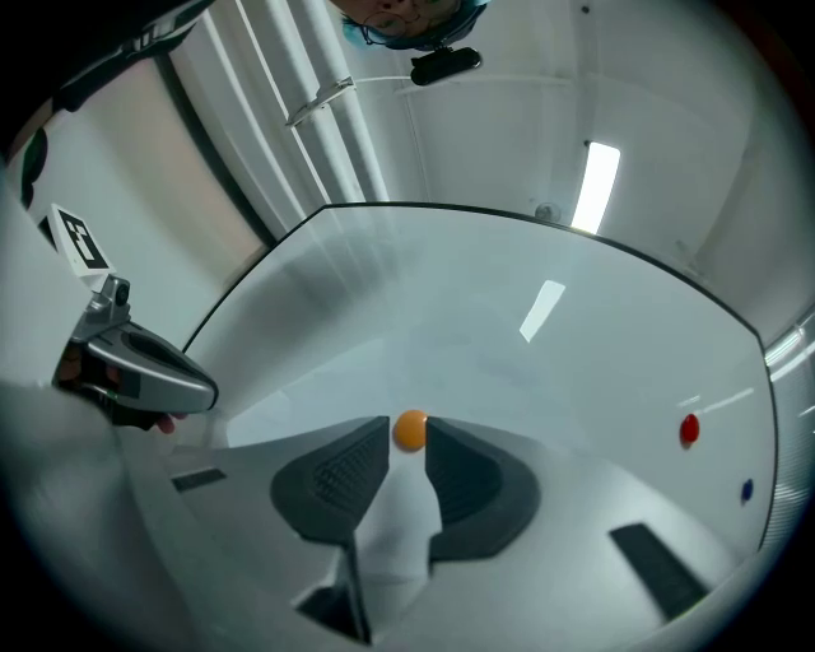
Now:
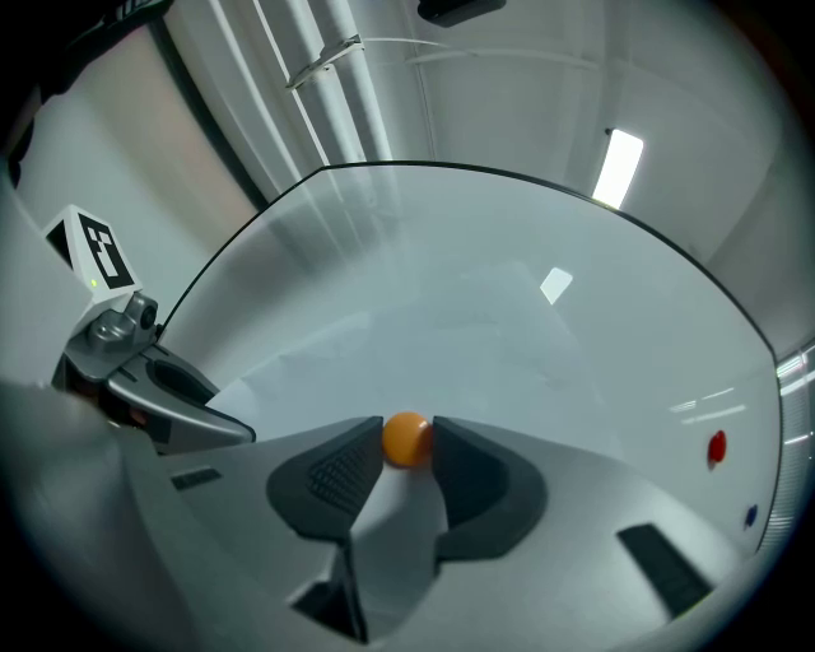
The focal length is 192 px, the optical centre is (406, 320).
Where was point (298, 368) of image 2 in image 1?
[323, 390]
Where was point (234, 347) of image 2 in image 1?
[261, 374]
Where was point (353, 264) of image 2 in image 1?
[362, 302]
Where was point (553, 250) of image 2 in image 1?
[527, 280]
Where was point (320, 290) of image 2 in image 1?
[336, 326]
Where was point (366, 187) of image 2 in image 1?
[366, 226]
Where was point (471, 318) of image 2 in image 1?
[459, 344]
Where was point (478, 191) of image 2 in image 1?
[463, 231]
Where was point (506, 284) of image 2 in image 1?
[486, 314]
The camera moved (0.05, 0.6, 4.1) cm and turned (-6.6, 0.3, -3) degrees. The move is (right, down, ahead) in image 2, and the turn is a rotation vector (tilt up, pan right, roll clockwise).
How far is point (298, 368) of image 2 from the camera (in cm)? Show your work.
Same point in image 1: (323, 390)
Lens distortion: too large to triangulate
Depth by eye: about 13.9 cm
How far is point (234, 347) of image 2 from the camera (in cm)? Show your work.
Same point in image 1: (261, 374)
Lens distortion: too large to triangulate
Depth by eye: about 16.6 cm
